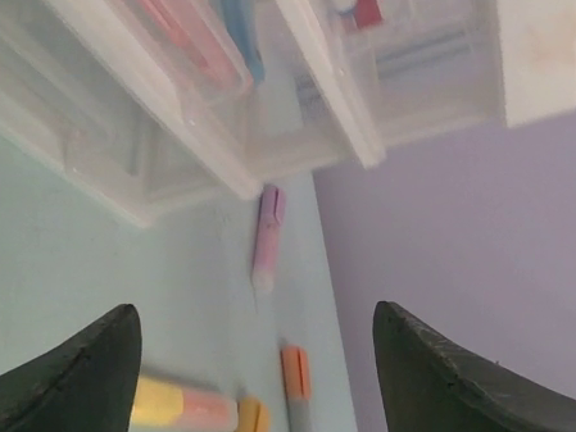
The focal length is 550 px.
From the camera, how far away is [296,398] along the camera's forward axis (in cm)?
45.0

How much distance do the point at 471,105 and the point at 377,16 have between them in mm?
58

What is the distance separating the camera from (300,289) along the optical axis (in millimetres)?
557

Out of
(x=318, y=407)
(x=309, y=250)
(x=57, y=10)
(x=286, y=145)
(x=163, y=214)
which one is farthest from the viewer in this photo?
(x=309, y=250)

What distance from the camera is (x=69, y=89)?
23.0 centimetres

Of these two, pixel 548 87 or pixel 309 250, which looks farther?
pixel 309 250

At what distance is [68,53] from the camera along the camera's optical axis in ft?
0.715

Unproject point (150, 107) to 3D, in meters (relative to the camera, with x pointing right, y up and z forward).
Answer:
(-0.056, 0.044, 0.223)

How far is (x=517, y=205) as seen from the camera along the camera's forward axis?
670mm

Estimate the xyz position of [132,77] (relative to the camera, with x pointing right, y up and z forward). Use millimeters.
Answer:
(-59, 52, 210)

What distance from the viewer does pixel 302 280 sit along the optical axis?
57.1 centimetres

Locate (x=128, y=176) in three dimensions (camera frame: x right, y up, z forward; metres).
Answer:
(-0.086, 0.021, 0.294)

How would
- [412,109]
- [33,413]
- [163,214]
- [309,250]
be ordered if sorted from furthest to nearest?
1. [309,250]
2. [163,214]
3. [412,109]
4. [33,413]

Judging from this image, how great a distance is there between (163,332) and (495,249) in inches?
18.98

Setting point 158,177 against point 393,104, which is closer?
point 393,104

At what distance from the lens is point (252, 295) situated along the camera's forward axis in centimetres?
43.7

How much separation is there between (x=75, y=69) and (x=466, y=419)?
207mm

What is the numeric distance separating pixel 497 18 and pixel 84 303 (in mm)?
205

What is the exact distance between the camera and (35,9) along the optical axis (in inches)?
7.68

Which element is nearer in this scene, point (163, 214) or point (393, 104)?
point (393, 104)

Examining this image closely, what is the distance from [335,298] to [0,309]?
0.547 meters

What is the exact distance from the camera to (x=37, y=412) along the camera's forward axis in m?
0.077

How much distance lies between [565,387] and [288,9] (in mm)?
590
